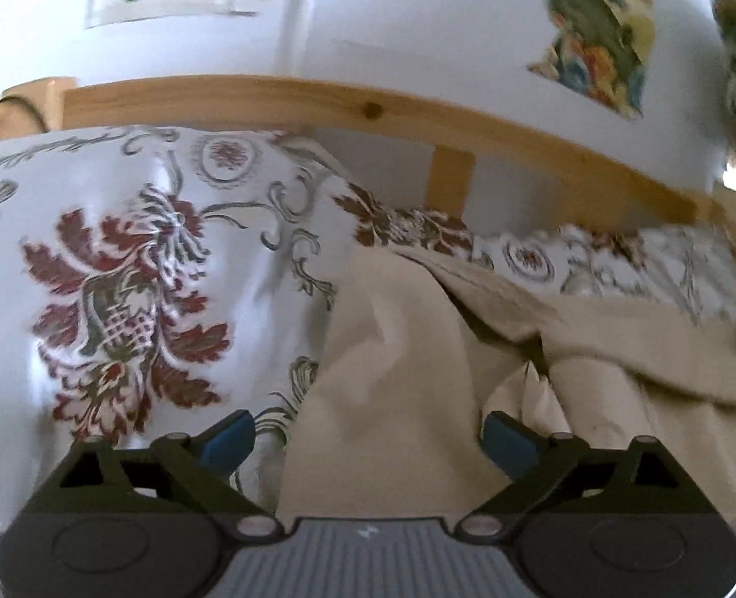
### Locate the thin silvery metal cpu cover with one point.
no thin silvery metal cpu cover visible

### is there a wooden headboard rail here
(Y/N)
Y

